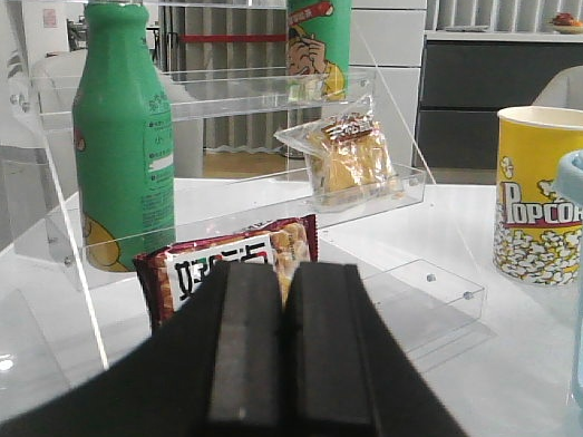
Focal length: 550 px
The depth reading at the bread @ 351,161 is twenty inches.
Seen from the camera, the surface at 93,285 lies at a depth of fifteen inches.
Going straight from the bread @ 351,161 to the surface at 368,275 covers six inches.
